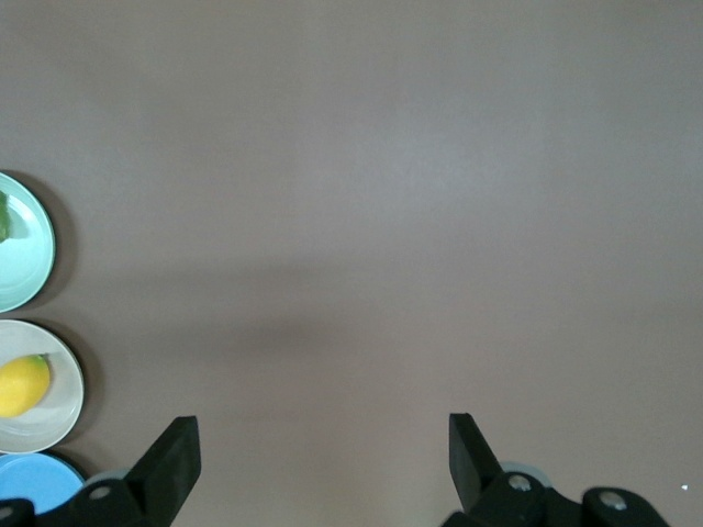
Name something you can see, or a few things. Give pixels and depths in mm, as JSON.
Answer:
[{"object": "lemon", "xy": [23, 387], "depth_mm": 555}, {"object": "mint plate", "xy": [25, 254], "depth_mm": 567}, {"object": "beige-pink plate", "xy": [65, 373], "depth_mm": 592}]

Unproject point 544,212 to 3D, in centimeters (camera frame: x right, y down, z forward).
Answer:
(25.9, -7.2, 57.8)

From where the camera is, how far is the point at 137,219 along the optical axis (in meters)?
0.578

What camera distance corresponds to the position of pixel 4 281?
57.2 centimetres

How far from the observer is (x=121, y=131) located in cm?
56.1

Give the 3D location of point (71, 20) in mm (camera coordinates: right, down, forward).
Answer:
(-362, -315, 541)

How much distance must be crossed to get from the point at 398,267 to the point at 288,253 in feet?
0.502

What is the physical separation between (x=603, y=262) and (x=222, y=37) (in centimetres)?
59.5

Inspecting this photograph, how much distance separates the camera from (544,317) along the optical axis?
0.601 meters

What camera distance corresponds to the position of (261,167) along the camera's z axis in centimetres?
56.8

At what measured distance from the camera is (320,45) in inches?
21.46

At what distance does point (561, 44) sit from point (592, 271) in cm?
30.5

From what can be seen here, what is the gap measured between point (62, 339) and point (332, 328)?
38.6 centimetres

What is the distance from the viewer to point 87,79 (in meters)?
0.551

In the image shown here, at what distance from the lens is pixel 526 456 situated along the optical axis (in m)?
0.633
